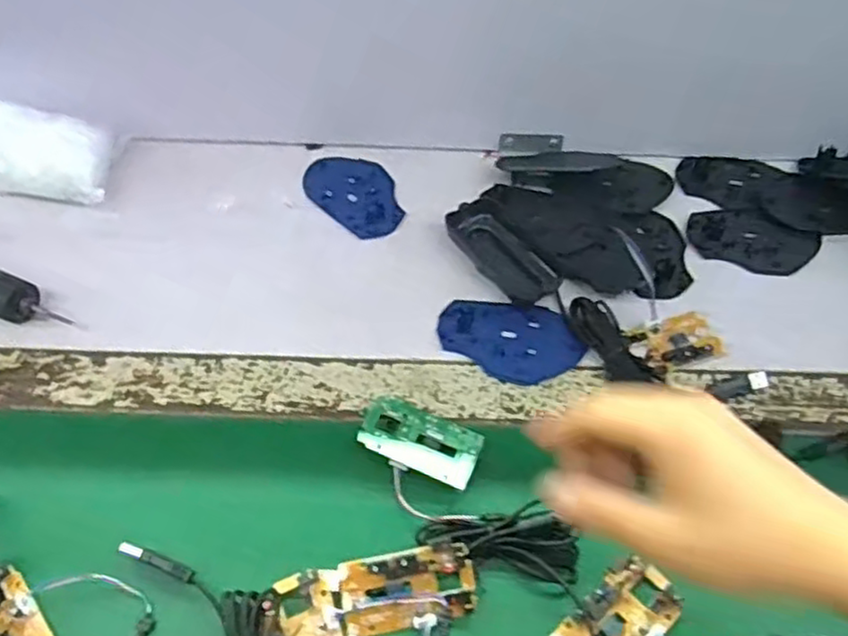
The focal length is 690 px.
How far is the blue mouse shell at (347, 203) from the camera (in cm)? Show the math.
Opposite edges: (314, 160), (398, 227)
Physical size ≈ 9.6 cm
Size in the image = √((398 − 314)² + (227 − 160)²) = 107 px
Distance = focal length × physical size / size in the image = 690 × 9.6 / 107 = 61.9 cm
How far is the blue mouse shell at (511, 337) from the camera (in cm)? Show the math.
Opposite edges: (436, 334), (587, 349)
Physical size ≈ 11.4 cm
Size in the image = √((587 − 436)² + (349 − 334)²) = 152 px
Distance = focal length × physical size / size in the image = 690 × 11.4 / 152 = 51.8 cm
